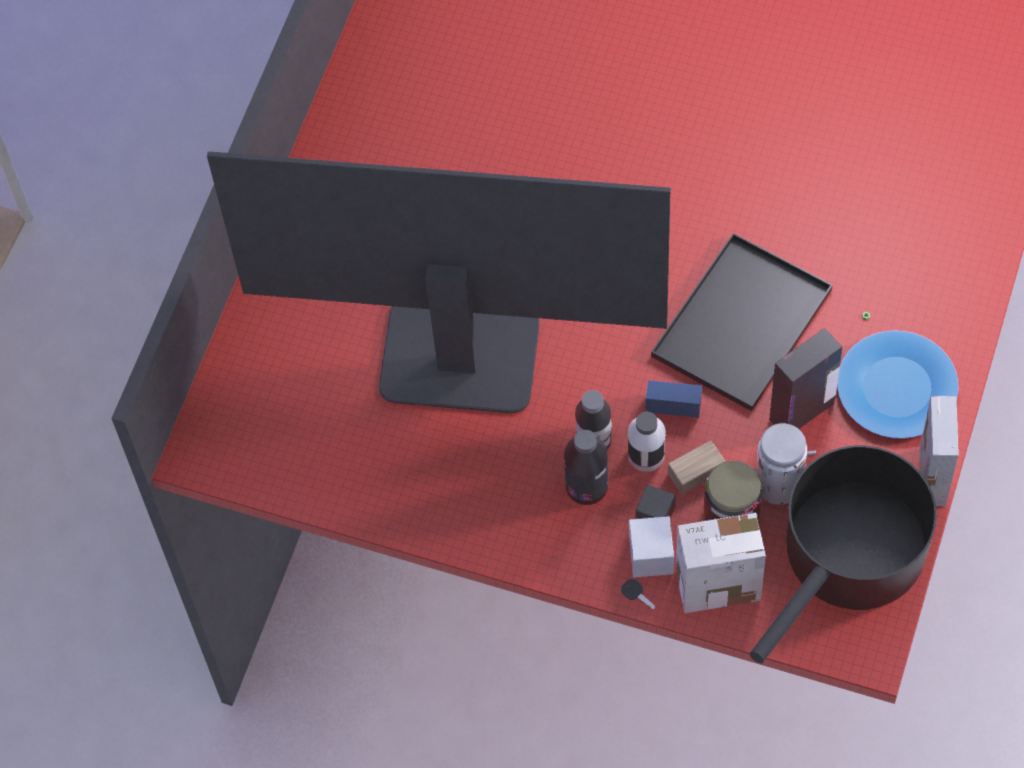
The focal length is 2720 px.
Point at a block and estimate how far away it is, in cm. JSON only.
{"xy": [694, 467], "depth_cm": 382.0}
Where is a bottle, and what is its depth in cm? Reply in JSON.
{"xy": [646, 442], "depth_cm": 378.5}
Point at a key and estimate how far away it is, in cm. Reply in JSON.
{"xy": [635, 592], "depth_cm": 377.2}
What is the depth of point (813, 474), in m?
3.761
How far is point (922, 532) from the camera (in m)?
3.794
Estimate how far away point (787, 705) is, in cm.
465.5
